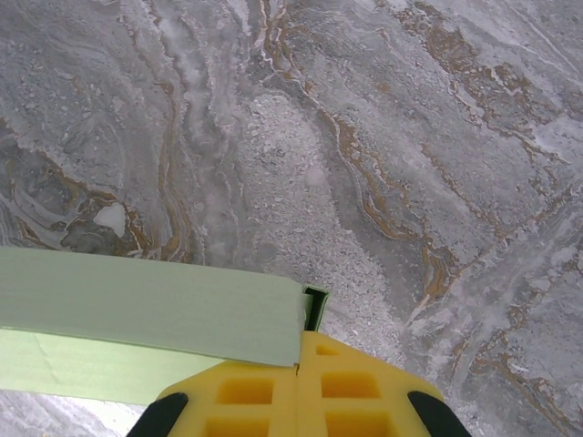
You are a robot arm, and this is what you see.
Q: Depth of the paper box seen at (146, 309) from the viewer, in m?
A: 0.089
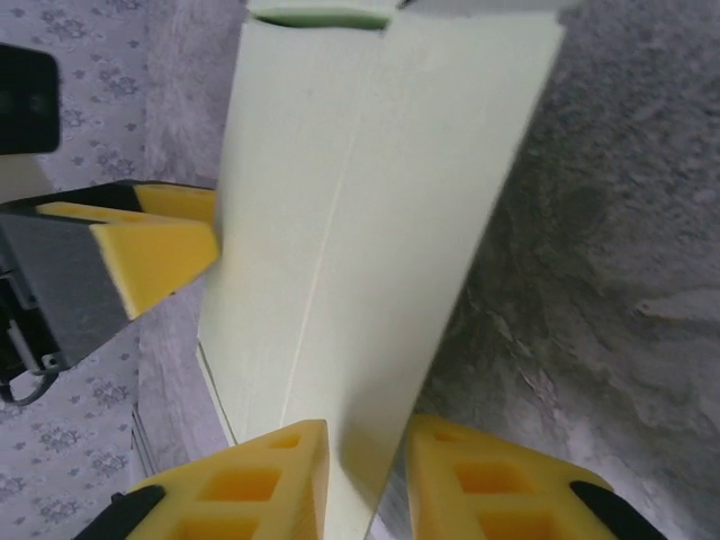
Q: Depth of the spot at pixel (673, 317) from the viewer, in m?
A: 0.084
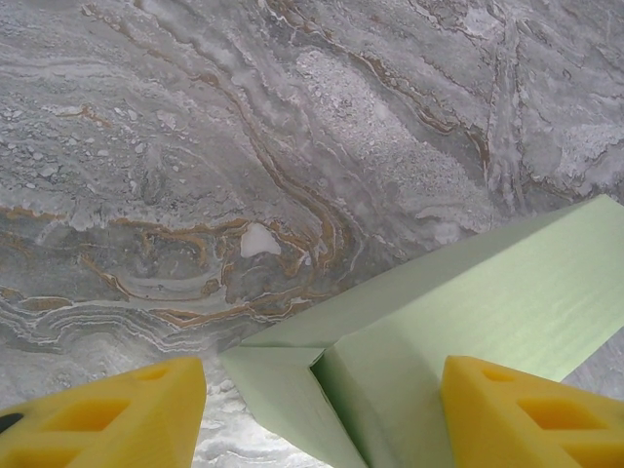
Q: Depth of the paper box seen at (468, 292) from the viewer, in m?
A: 0.111
